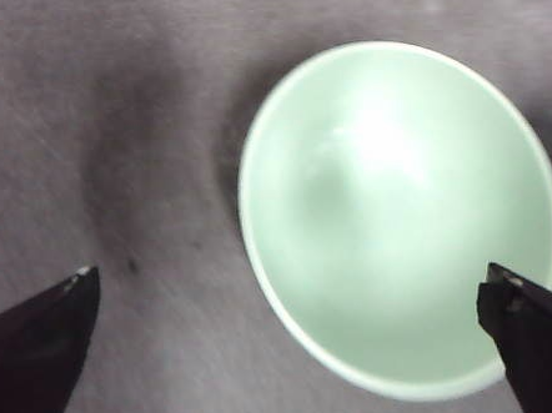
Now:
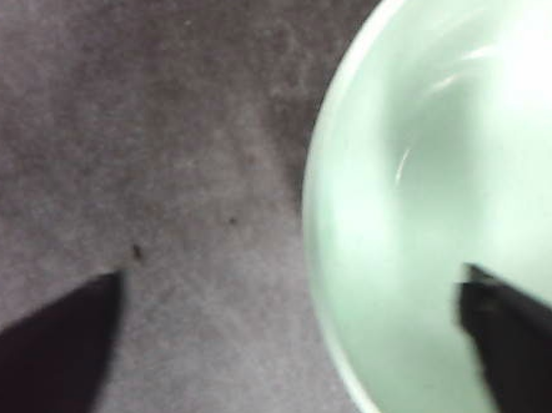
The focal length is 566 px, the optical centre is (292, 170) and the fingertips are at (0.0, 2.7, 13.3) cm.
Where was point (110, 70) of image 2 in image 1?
[119, 147]
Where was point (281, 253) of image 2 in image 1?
[230, 268]
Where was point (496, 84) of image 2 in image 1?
[354, 151]
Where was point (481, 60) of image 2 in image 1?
[342, 136]
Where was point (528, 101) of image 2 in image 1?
[376, 162]
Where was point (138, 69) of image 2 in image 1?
[136, 146]
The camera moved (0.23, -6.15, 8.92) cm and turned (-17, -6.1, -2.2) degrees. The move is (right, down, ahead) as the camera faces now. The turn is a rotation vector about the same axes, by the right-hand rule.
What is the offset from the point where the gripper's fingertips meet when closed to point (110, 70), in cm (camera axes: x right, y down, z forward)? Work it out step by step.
Match in image 1: (119, 147)
Lens distortion: small
With the camera's turn undone = (119, 147) rotated by (17, 6.1, 2.2) degrees = (180, -31)
Shift in y = -31 - 70 = -101 px
Pixels from centre = -31 - 170 = -201 px
Depth = (focal length × move down - pixels from centre × move ahead) / shift = (566 × (-6.15) - (-201) × 8.92) / (-101) = (-3480.9 - (-1792.92)) / (-101) = -1687.98 / (-101) = 16.7 cm
Right of the camera = (x - centre x) × depth / focal length = (110 - 292) × 16.7 / 566 = -5.4 cm
Down from the camera = (y - centre y) × depth / focal length = (70 - 170) × 16.7 / 566 = -3.0 cm
From the fingertips = (right, down, depth) - fingertips = (-5.4, -3.0, 16.7) - (0.0, 2.7, 13.3) = (-5.4, -5.7, 3.4) cm
Is that point where the fingertips would close? no
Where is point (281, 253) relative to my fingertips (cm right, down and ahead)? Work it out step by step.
Match in image 1: (230, 268)
Lens distortion: small
With the camera's turn undone = (230, 268) rotated by (17, 6.1, 2.2) degrees = (291, 97)
Shift in y = 97 - 253 = -156 px
Pixels from centre = 97 - 170 = -73 px
Depth = (focal length × move down - pixels from centre × move ahead) / shift = (566 × (-6.15) - (-73) × 8.92) / (-156) = (-3480.9 - (-651.16)) / (-156) = -2829.74 / (-156) = 18.1 cm
Right of the camera = (x - centre x) × depth / focal length = (281 - 292) × 18.1 / 566 = -0.4 cm
Down from the camera = (y - centre y) × depth / focal length = (253 - 170) × 18.1 / 566 = 2.7 cm
From the fingertips = (right, down, depth) - fingertips = (-0.4, 2.7, 18.1) - (0.0, 2.7, 13.3) = (-0.4, 0.0, 4.8) cm
Is that point where the fingertips would close? no
